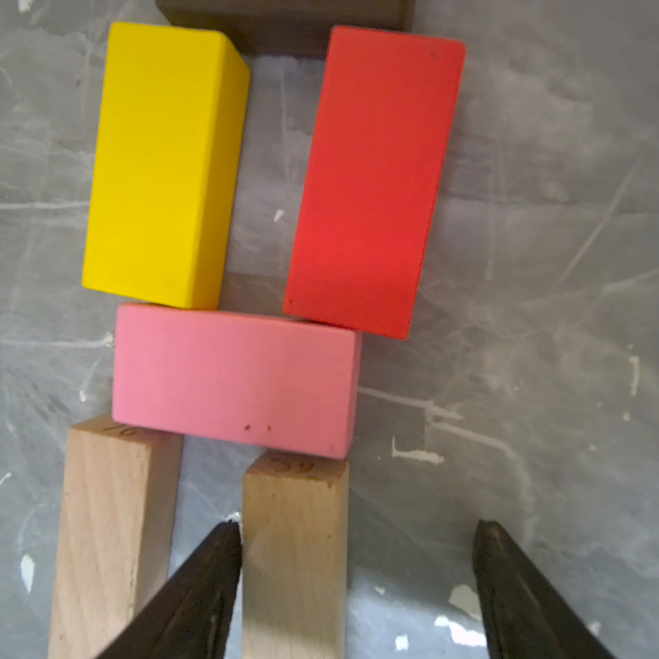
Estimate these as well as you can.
### Is the short pink brick at (225,376) positioned to the left or right of the gripper in this frame?
left

### After going 2 cm forward, am I still short of the yellow wooden block at (178,74)? (yes/no)
yes

### Relative to where the hand is now, is the yellow wooden block at (178,74) left or right?
left

